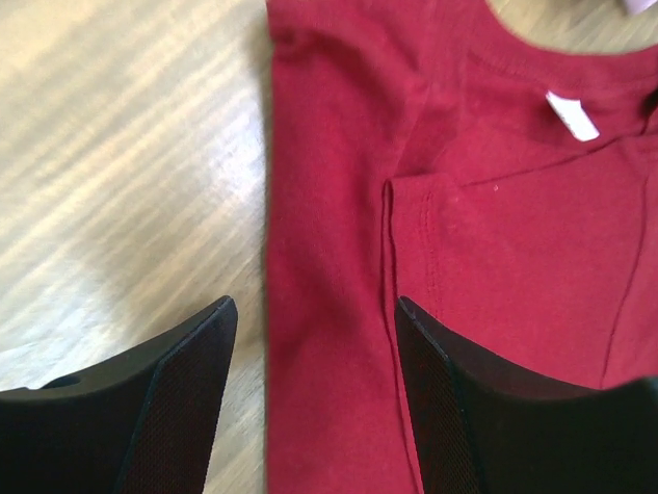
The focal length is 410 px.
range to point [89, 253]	5.7 in
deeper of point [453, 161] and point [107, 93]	Point [453, 161]
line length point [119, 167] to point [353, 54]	3.9 in
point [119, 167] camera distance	5.8 in
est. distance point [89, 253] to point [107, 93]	2.3 in
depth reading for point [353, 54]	6.3 in
